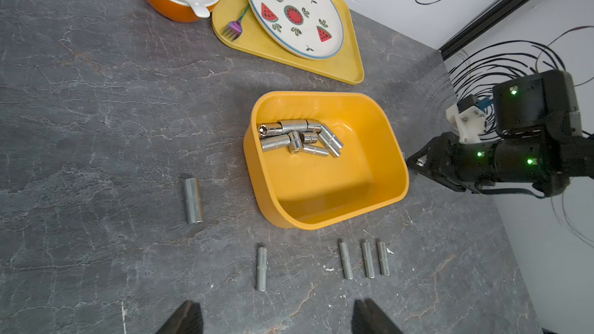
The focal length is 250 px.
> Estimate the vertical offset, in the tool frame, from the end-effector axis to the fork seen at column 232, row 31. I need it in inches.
The up/down move of the end effector in its own frame that lines it up with the fork seen at column 232, row 31 is 4 inches up.
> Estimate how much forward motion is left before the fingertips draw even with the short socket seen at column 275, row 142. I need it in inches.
Ignoring sideways offset, the short socket seen at column 275, row 142 is ahead of the fingertips along the tool axis by 10 inches.
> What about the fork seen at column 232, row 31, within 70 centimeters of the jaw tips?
Yes
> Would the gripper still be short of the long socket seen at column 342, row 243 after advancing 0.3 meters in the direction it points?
No
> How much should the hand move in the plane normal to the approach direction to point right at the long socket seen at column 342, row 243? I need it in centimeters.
The sideways and vertical offset from the gripper's axis to the long socket seen at column 342, row 243 is 9 centimeters right and 16 centimeters down.
